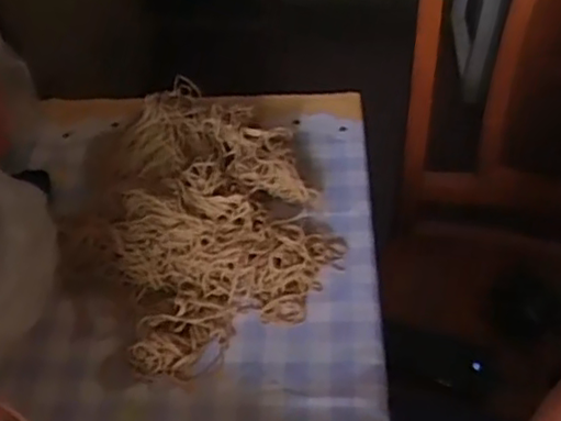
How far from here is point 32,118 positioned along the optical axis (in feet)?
2.685

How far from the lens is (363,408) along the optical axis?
620 mm

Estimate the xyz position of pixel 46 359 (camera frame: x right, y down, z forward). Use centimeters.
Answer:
(-21.9, 14.0, 65.7)

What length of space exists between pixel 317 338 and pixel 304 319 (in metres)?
0.024

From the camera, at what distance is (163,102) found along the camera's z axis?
30.71 inches

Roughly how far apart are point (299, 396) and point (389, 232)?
0.595 meters

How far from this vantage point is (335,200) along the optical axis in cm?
78.7

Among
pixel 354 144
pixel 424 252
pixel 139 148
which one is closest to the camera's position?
pixel 139 148

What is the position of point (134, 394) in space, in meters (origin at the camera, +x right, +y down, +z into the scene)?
(-0.132, 0.166, 0.637)

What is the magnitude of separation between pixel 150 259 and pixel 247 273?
94mm

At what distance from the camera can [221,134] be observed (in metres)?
0.791

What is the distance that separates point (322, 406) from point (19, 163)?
0.433 meters

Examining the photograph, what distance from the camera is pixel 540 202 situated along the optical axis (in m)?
1.210

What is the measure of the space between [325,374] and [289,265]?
0.114 metres

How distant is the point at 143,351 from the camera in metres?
0.621

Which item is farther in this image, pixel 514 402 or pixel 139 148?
pixel 514 402

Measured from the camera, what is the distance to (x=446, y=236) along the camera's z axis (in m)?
1.217

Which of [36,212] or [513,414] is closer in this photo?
[36,212]

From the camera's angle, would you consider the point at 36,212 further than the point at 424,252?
No

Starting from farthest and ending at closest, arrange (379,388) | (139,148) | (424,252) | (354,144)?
1. (424,252)
2. (354,144)
3. (139,148)
4. (379,388)

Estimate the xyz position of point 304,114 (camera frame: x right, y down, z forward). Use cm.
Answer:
(3.0, -12.1, 89.5)

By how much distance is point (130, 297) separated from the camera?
692mm

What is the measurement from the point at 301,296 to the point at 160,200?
0.167 metres
